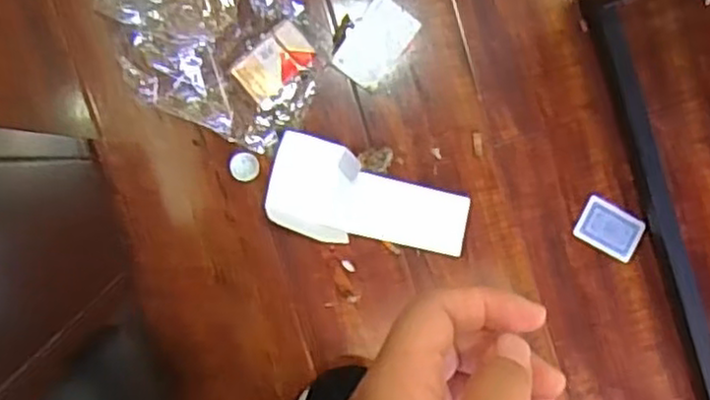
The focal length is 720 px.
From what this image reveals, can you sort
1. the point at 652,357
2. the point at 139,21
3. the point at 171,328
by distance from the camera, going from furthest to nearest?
1. the point at 652,357
2. the point at 171,328
3. the point at 139,21

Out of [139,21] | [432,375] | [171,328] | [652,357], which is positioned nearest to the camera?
[432,375]

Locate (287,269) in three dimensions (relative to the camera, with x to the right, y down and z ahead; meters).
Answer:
(-0.078, 0.080, 0.827)

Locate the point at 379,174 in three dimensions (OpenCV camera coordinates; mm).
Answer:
(28, -29, 824)

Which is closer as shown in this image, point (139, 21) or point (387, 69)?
point (139, 21)

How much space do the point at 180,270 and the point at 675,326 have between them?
1.987 feet

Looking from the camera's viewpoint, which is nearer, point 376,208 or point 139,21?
point 139,21

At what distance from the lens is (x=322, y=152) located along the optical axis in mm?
811

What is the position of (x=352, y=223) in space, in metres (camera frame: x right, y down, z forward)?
(-0.003, 0.027, 0.827)

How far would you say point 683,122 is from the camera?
2.938 feet

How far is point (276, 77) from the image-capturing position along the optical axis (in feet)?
2.602

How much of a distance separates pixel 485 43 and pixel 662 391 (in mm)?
493

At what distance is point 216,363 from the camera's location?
818mm

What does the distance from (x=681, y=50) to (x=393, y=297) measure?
46.8cm

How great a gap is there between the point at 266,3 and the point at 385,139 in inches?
7.98

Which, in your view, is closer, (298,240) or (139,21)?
(139,21)

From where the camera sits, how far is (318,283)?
2.732 feet

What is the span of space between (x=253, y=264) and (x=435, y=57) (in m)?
0.321

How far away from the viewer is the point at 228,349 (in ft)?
2.691

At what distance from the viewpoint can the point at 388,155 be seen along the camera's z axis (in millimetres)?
829

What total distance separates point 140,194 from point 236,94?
0.154 metres

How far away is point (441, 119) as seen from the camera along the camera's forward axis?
0.852 m

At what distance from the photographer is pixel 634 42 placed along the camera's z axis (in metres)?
0.878
